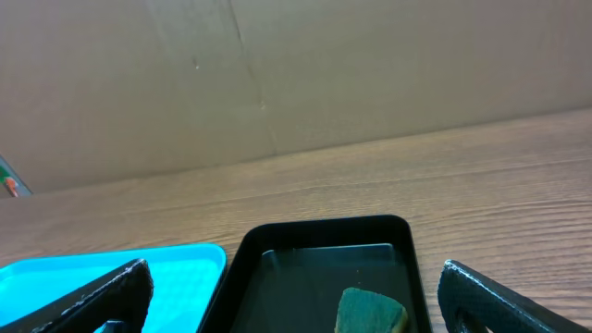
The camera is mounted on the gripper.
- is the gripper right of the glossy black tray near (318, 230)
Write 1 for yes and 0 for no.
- 0
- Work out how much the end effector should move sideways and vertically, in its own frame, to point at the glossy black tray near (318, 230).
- Move the gripper 2.8 centimetres to the right and 14.7 centimetres down.
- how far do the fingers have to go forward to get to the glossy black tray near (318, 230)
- 22.0 centimetres ahead.
